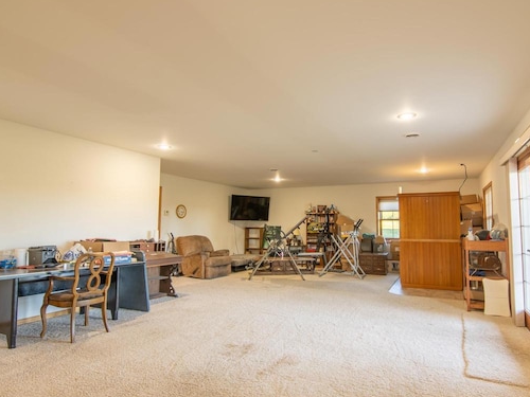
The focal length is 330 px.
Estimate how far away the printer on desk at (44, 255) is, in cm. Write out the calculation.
Edges: (27, 256), (57, 254)
True span: about 36.1 cm
Apparent span = sqrt((57 - 27)^2 + (256 - 254)^2) = 30 px
Depth = focal length * true span / apparent span = 330 * 36.1 / 30 = 397.1 cm
